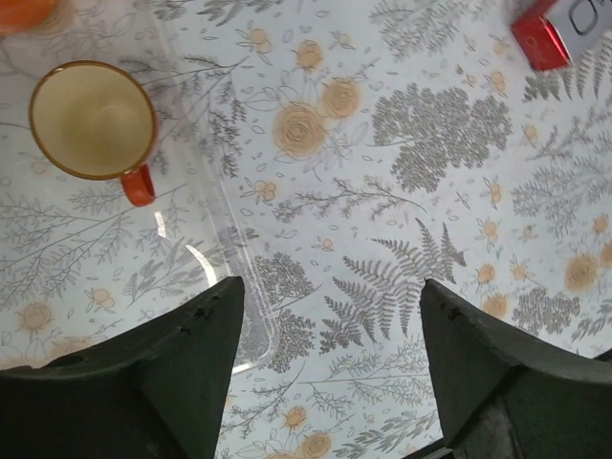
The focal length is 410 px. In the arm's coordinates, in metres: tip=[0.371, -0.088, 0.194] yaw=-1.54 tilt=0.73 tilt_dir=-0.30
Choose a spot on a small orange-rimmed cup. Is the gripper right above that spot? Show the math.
Small orange-rimmed cup: pixel (93, 119)
Where the gripper would land: (266, 214)
Error right in the picture ≈ -0.105 m
Error up in the picture ≈ 0.066 m
Picture right, in the arm's axes = (cos(yaw), sin(yaw)) = (cos(-1.54), sin(-1.54)) = (0.031, -1.000)
Picture up, in the arm's axes = (-sin(yaw), cos(yaw)) = (1.000, 0.031)
Move = error right * picture right + error up * picture up = -0.105 * (0.031, -1.000) + 0.066 * (1.000, 0.031) = (0.063, 0.107) m
New position = tip + move = (0.371, -0.088) + (0.063, 0.107) = (0.434, 0.019) m
Length of the move = sqrt(0.063^2 + 0.107^2) = 0.124 m
Lined up (within 0.02 m)? 0.124 >= 0.02, so no
